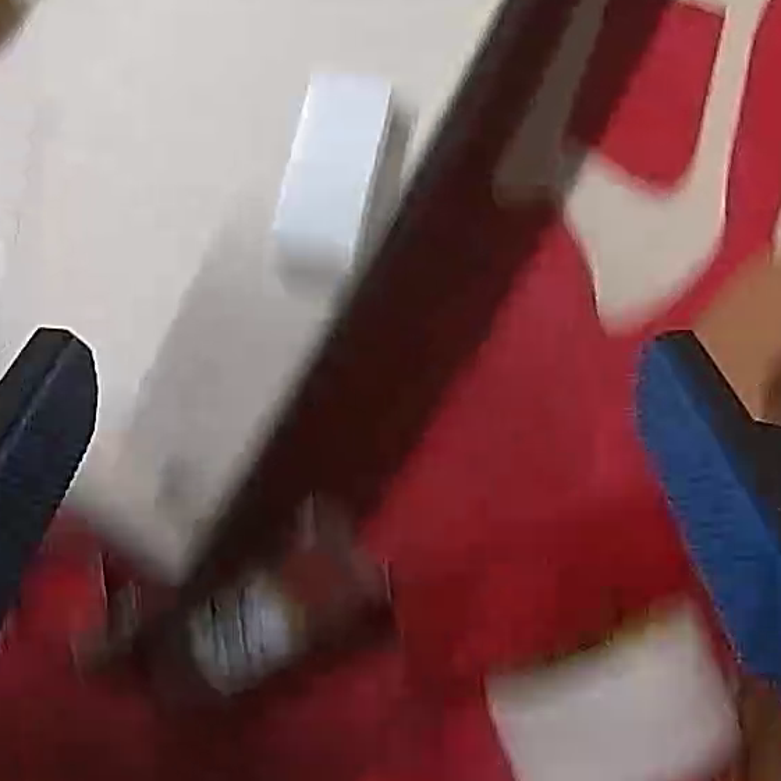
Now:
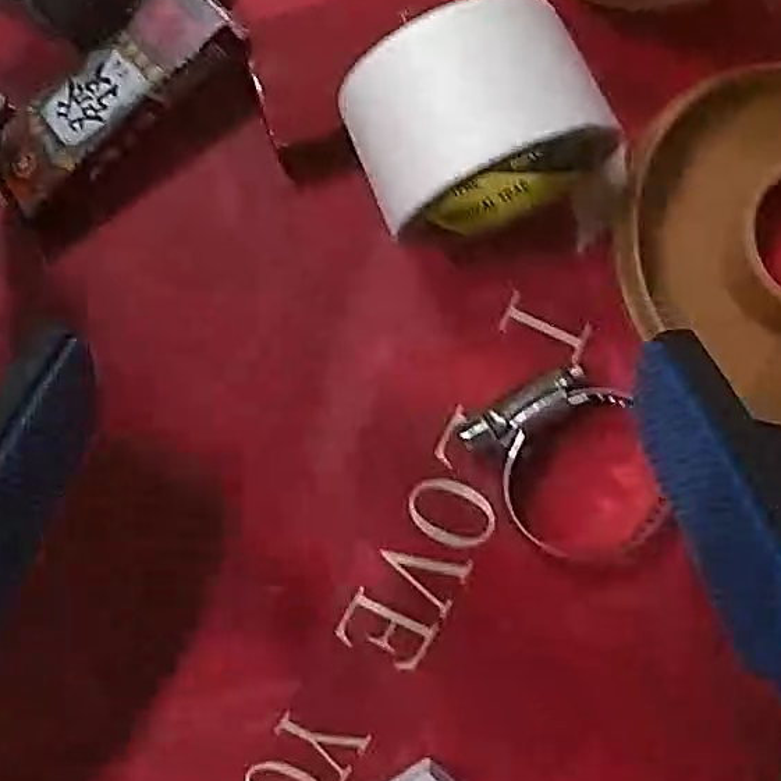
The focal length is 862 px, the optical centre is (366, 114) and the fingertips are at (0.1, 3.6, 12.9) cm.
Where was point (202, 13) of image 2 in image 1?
[352, 574]
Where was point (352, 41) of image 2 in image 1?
[502, 604]
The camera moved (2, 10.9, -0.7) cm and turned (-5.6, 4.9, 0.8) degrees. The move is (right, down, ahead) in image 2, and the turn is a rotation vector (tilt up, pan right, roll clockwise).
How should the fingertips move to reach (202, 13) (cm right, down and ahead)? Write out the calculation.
Match in image 1: (352, 574)
Lens distortion: too large to triangulate
Depth by eye ≈ 19.3 cm
Right of the camera = (x - centre x) × depth / focal length = (202 - 366) × 19.3 / 862 = -3.7 cm
Down from the camera = (y - centre y) × depth / focal length = (13 - 114) × 19.3 / 862 = -2.3 cm
Offset = (right, down, depth) - fingertips = (-3.7, -2.3, 19.3) - (0.1, 3.6, 12.9) = (-3.8, -5.9, 6.4) cm
If I closed now, would that point be between the fingertips? no
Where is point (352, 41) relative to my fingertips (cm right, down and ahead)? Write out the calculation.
Match in image 1: (502, 604)
Lens distortion: too large to triangulate
Depth by eye ≈ 19.5 cm
Right of the camera = (x - centre x) × depth / focal length = (352 - 366) × 19.5 / 862 = -0.3 cm
Down from the camera = (y - centre y) × depth / focal length = (41 - 114) × 19.5 / 862 = -1.7 cm
Offset = (right, down, depth) - fingertips = (-0.3, -1.7, 19.5) - (0.1, 3.6, 12.9) = (-0.4, -5.3, 6.6) cm
If I closed now, would that point be between the fingertips? no
